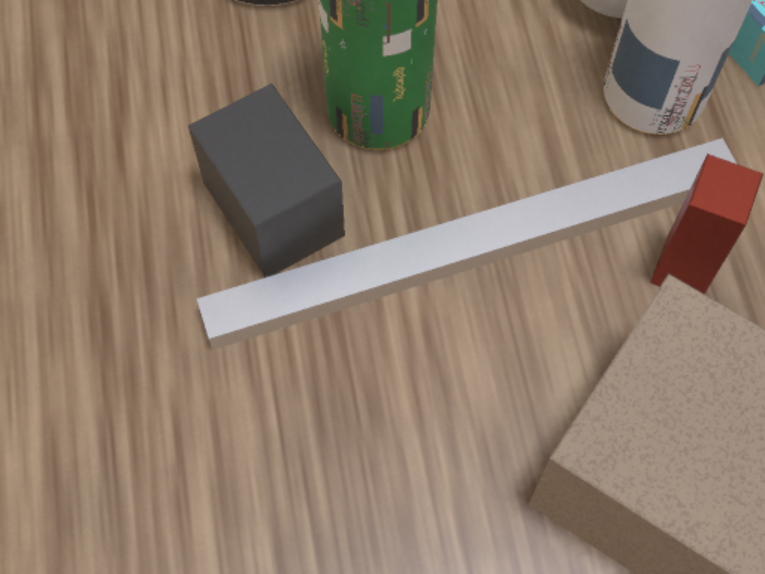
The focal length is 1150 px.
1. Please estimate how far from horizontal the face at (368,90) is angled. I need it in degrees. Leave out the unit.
90
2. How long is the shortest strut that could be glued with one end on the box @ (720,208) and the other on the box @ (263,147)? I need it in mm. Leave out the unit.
149
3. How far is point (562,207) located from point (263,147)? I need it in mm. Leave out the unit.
146
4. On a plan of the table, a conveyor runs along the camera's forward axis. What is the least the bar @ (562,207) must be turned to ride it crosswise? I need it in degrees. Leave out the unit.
19
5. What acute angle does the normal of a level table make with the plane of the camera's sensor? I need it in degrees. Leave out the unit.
65
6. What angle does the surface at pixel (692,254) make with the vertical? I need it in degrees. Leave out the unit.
0
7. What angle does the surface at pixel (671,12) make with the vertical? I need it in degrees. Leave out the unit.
0
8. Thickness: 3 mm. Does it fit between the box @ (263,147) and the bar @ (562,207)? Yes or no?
yes
